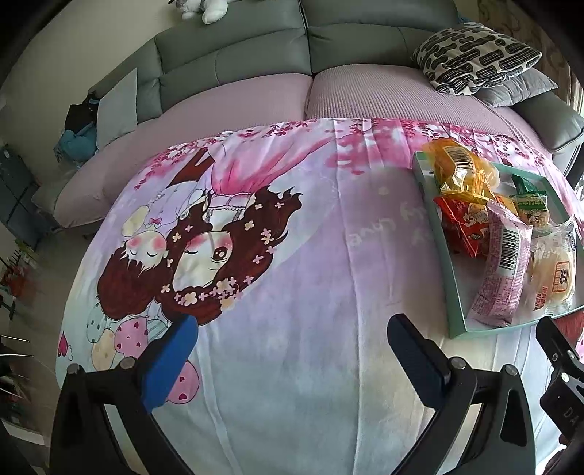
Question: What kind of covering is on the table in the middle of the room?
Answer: The table has a pastel cover printed with cartoon figures and pink blossoms.

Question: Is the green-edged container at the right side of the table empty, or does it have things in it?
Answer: It has several packets in it.

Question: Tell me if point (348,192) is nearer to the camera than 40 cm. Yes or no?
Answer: yes

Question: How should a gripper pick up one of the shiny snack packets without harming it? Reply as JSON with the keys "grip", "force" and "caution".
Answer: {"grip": "pinch a free edge or corner of the packet from above", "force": "light", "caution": "avoid squeezing the middle, which could crush the contents or burst the packet"}

